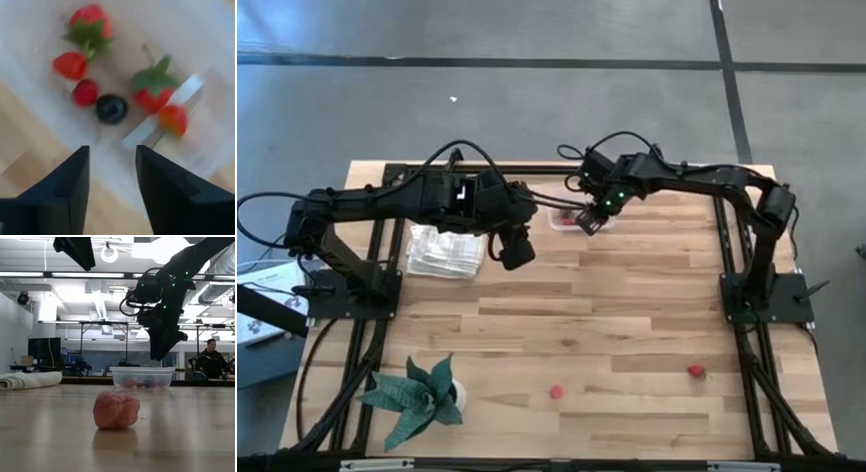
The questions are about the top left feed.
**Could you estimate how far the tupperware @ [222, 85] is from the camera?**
17.7 cm

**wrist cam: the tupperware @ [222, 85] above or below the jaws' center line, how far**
up 2.0 cm

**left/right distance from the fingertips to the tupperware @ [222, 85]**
right 9.7 cm

